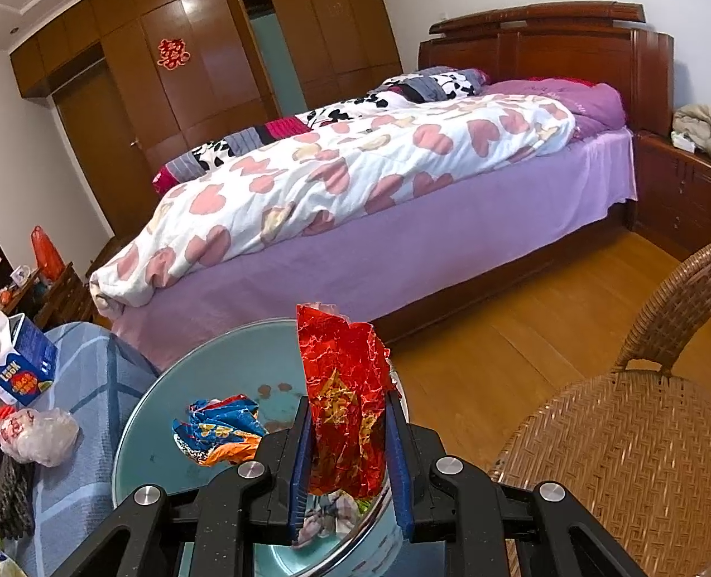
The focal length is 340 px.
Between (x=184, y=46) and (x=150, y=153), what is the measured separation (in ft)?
3.58

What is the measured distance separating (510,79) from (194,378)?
7.067 ft

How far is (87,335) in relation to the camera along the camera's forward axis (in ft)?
1.08

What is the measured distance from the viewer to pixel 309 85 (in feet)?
9.68

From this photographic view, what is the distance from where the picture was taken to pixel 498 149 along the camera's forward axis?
82.9cm

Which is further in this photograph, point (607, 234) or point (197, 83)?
point (197, 83)

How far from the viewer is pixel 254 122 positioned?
2892 mm

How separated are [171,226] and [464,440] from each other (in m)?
0.87

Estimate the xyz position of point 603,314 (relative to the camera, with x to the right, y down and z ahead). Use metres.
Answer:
(0.807, 0.066, 0.908)

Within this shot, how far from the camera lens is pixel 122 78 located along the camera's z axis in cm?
218.2

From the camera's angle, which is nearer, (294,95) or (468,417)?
(468,417)

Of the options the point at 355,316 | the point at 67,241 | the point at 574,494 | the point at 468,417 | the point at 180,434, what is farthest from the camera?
the point at 67,241

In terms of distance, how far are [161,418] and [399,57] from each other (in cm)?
383.7

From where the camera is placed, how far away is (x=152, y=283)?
0.70 m

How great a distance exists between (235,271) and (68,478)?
619mm

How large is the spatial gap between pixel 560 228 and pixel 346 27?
302.9 cm

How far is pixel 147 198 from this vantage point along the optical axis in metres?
3.27

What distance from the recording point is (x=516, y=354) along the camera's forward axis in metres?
0.90

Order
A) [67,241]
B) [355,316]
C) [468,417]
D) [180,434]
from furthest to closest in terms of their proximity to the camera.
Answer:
[67,241], [355,316], [468,417], [180,434]

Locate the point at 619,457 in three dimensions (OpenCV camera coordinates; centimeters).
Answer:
(29.1, 17.5, 25.9)

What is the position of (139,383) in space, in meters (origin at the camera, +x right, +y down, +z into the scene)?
(-0.213, 0.090, 0.282)

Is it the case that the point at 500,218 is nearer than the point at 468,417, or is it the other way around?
the point at 468,417

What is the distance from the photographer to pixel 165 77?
7.754 feet
